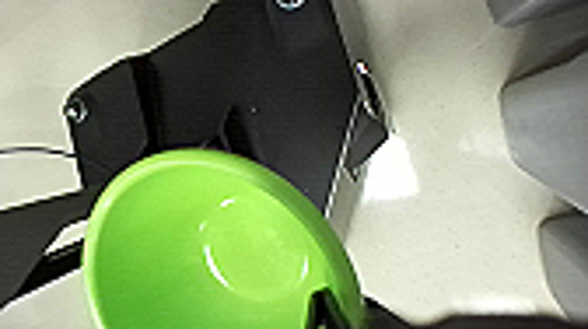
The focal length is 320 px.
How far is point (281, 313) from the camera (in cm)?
16.3
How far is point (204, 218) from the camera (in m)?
0.177
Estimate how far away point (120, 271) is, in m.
0.150
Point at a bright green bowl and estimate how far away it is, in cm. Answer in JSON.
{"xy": [218, 250], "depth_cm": 17.7}
